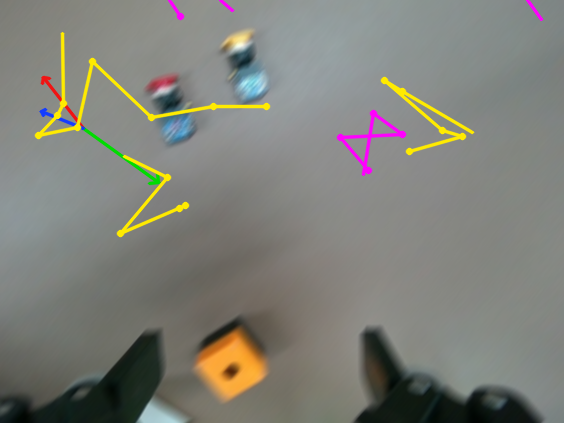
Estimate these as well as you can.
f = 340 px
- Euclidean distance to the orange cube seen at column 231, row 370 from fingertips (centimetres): 39.1
